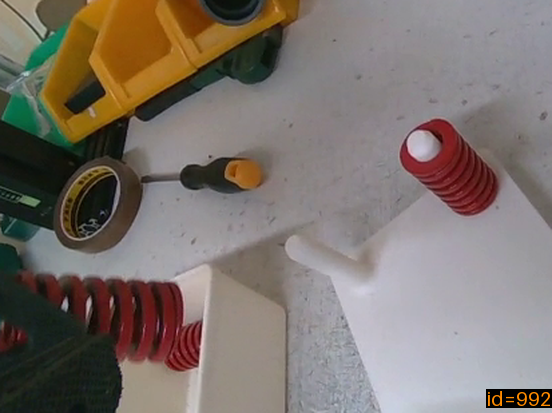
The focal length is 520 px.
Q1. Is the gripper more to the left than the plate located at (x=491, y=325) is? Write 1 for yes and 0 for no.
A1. 1

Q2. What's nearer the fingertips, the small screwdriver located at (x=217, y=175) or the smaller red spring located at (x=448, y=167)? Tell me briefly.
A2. Should be the smaller red spring.

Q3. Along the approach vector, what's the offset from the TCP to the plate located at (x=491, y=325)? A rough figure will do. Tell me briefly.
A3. Close to 118 mm.

